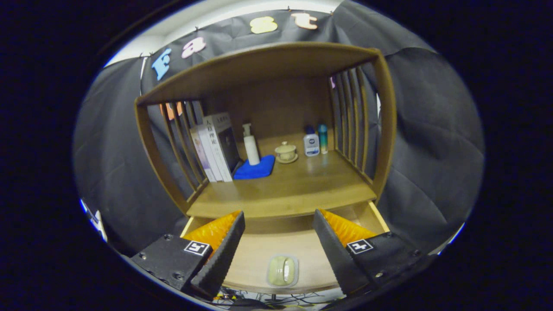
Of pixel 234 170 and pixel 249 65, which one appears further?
pixel 234 170

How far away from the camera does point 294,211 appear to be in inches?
11.13

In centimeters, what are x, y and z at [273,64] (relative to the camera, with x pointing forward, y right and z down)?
(27.9, -1.9, -27.4)

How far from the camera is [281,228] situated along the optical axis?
356 millimetres

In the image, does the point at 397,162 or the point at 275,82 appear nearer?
the point at 275,82

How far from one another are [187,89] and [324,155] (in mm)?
539

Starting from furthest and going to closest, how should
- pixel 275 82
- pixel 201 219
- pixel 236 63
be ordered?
1. pixel 275 82
2. pixel 201 219
3. pixel 236 63

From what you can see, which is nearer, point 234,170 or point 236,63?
point 236,63

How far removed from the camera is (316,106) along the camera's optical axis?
0.49 metres

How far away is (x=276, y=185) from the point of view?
388mm

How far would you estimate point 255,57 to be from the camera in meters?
0.22

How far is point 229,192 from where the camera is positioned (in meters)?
0.39

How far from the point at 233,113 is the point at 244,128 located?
82 millimetres

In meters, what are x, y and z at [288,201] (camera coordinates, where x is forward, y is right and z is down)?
(0.316, 0.019, 0.120)

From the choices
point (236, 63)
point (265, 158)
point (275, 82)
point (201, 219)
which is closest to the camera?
point (236, 63)

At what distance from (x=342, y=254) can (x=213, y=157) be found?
44.9 centimetres

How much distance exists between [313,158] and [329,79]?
355 mm

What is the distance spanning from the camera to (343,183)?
33.8 cm

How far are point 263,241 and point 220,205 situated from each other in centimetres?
16.4

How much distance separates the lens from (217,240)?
0.264 feet

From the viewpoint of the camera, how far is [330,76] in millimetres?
406

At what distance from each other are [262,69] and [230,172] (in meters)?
0.39

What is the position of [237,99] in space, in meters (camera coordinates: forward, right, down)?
(0.473, -0.165, -0.253)
